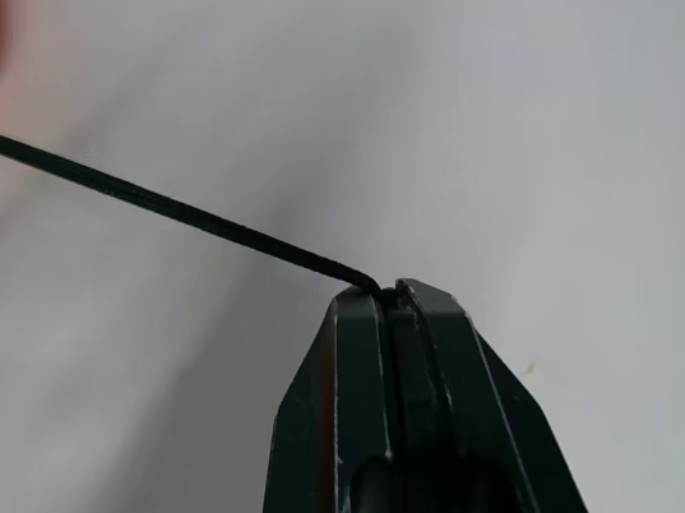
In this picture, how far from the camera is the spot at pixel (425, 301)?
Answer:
79 mm.
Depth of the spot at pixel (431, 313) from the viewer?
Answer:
74 mm.
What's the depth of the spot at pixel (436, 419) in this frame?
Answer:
62 mm.
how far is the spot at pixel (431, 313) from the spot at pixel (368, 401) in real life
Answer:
18 mm.
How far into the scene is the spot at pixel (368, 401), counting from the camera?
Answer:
62 mm.
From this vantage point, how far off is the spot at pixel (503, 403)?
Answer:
64 mm.
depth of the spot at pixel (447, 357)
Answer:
67 mm.
